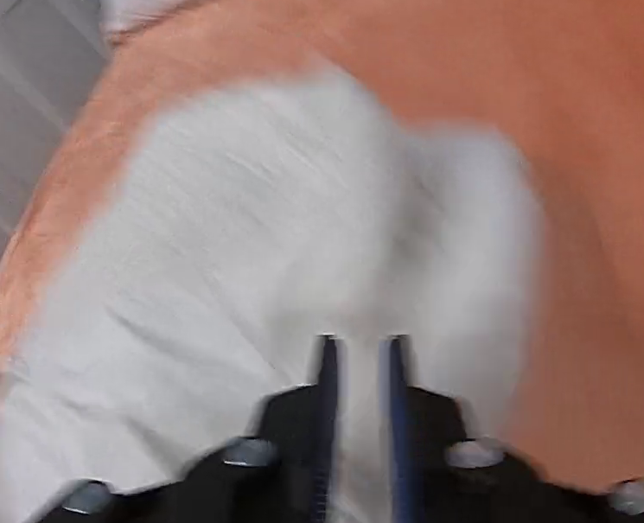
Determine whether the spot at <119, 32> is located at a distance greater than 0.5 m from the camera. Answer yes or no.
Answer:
yes
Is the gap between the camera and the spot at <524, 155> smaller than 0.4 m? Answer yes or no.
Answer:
yes
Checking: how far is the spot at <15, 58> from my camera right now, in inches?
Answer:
55.4 in
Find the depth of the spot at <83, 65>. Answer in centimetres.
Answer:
167.3 cm
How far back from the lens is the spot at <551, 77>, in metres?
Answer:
0.328 m
